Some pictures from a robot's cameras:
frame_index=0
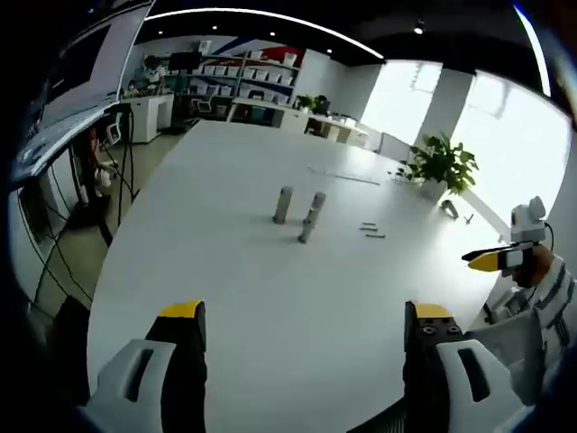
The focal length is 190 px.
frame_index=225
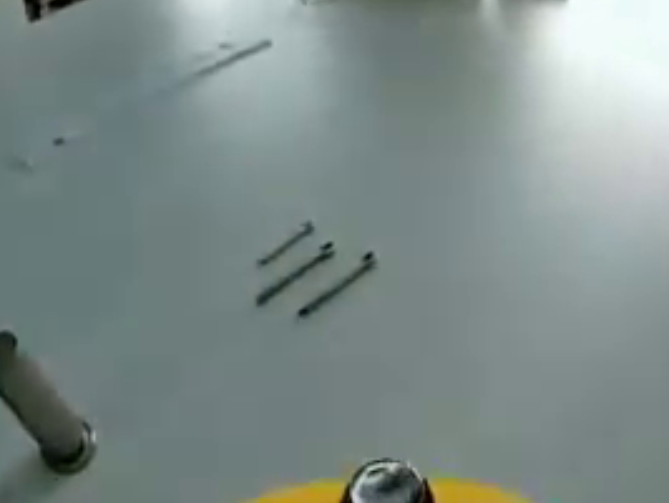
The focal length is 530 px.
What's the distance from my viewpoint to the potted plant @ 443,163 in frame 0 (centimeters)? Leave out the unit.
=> 73.6
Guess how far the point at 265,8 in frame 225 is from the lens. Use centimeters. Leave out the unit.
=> 66.0
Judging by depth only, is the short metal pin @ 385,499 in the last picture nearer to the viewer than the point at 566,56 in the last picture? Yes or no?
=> yes
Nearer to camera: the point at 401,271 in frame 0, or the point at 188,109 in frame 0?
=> point at 401,271 in frame 0
